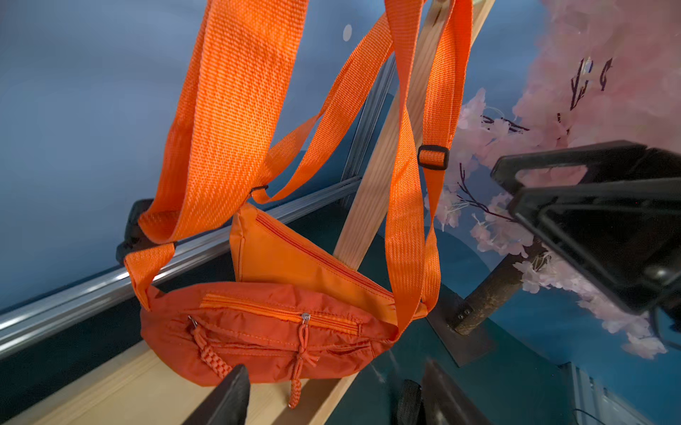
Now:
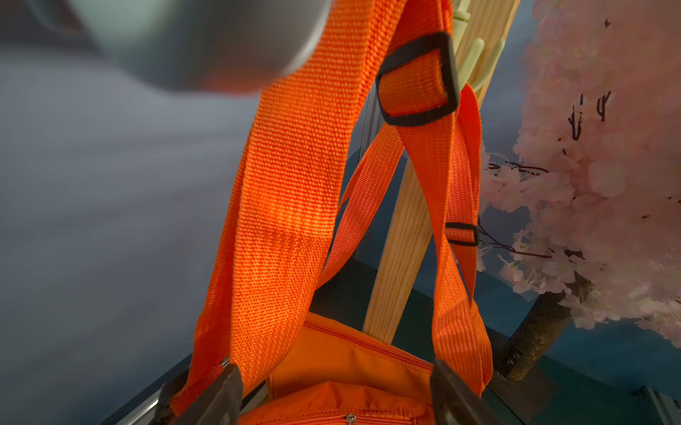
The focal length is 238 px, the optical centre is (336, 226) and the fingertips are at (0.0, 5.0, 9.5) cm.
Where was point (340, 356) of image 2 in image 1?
[308, 272]
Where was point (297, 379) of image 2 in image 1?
[264, 280]
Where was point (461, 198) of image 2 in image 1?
[439, 117]
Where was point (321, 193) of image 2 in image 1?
[289, 8]
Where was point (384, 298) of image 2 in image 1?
[356, 224]
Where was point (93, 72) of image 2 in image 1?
out of view
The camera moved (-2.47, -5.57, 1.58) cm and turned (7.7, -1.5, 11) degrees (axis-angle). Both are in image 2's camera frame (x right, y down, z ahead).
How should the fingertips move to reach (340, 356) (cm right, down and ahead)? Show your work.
In image 1: (308, 272)
Lens distortion: small, but non-square pixels can throw off triangulation
Depth by eye ~ 33.3 cm
Right of the camera ~ 0.5 cm
Down from the camera ~ 17.0 cm
From the fingertips = (right, down, depth) - fingertips = (0.5, 17.0, 33.3) - (0.0, 5.0, 9.5) = (0.5, 12.0, 23.8) cm
Between the fingers? no
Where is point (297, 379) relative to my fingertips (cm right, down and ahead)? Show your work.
In image 1: (264, 280)
Lens distortion: small, but non-square pixels can throw off triangulation
Depth by eye ~ 30.7 cm
Right of the camera ~ -5.1 cm
Down from the camera ~ 18.3 cm
From the fingertips = (right, down, depth) - fingertips = (-5.1, 18.3, 30.7) - (0.0, 5.0, 9.5) = (-5.1, 13.3, 21.2) cm
Between the fingers? no
